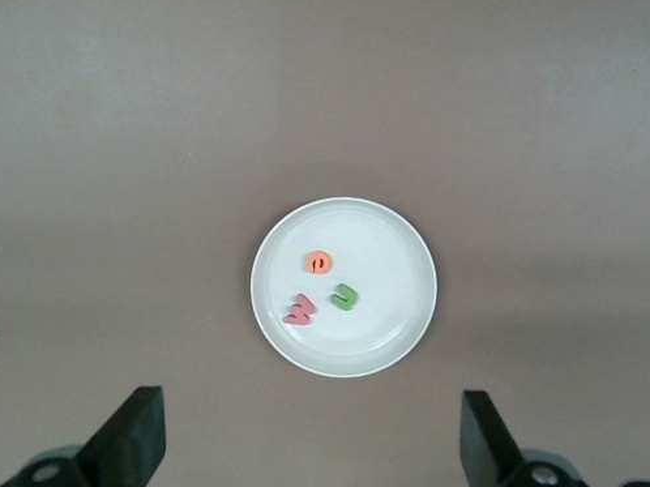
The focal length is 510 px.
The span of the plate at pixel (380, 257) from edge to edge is 19.8 centimeters.
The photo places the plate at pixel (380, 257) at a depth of 55.2 centimeters.
